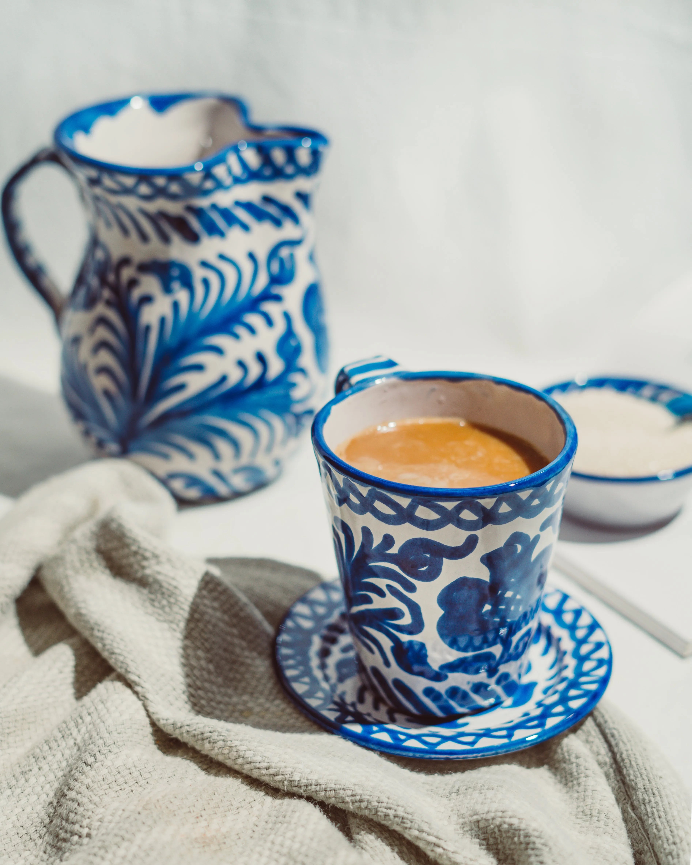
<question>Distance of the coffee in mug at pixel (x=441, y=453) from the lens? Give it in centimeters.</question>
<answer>43.8 cm from the camera.</answer>
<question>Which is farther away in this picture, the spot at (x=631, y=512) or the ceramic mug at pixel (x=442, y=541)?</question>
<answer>The spot at (x=631, y=512) lies farther out.</answer>
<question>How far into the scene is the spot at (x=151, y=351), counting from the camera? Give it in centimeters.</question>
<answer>Looks like 54.0 cm.</answer>
